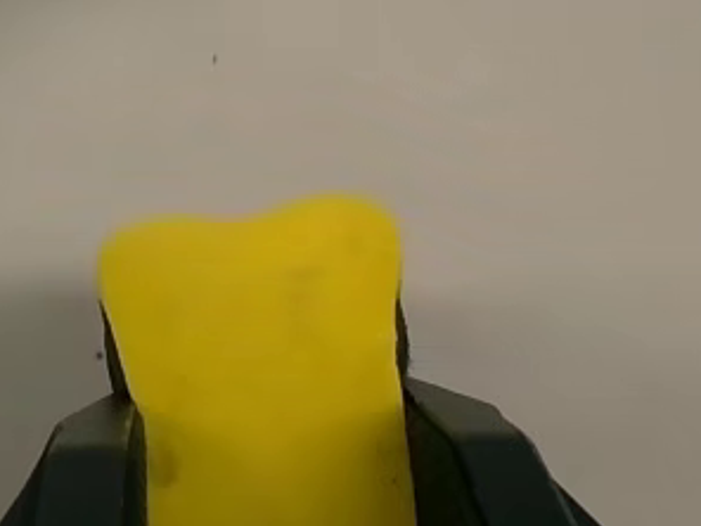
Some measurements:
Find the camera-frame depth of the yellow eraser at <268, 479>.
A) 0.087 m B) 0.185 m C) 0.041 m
A) 0.087 m
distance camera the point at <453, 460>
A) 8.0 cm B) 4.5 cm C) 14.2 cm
A) 8.0 cm
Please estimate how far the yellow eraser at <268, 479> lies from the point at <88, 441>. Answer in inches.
0.7 in
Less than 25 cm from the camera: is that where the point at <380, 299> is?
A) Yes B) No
A) Yes
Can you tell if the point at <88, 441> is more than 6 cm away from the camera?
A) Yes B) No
A) Yes
